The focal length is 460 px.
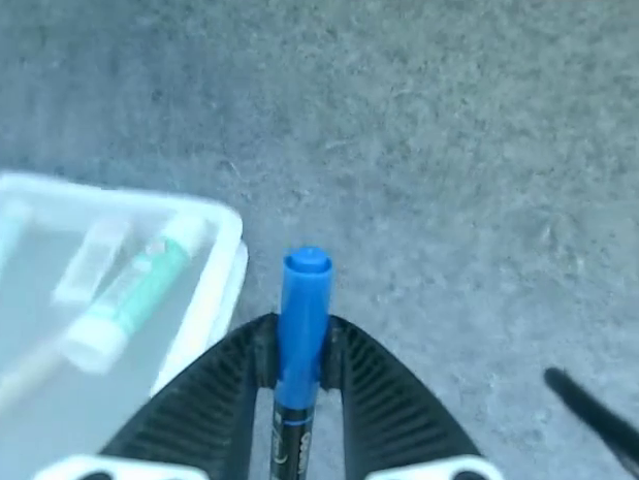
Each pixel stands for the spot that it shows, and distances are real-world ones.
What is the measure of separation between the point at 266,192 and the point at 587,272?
16.2 cm

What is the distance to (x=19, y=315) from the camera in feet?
0.81

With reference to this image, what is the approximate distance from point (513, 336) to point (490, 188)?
0.07 metres

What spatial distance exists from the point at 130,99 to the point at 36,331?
130 millimetres

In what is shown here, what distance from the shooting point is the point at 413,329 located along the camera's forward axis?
0.23m

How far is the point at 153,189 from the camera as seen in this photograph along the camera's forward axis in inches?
9.43

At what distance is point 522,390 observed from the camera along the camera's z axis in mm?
228

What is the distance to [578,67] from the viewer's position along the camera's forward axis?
221 mm

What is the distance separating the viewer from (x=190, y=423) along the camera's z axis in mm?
88

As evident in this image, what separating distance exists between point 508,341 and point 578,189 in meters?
0.08

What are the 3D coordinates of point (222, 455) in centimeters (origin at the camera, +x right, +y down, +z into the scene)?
(-1.7, 3.7, 8.1)

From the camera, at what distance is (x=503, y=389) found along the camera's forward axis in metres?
0.23

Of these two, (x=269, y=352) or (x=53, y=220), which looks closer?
(x=269, y=352)

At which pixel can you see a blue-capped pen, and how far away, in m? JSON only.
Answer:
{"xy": [302, 292], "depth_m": 0.116}

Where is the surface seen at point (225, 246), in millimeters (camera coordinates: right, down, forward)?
(-45, 3, 224)

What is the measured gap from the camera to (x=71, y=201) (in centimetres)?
23.4
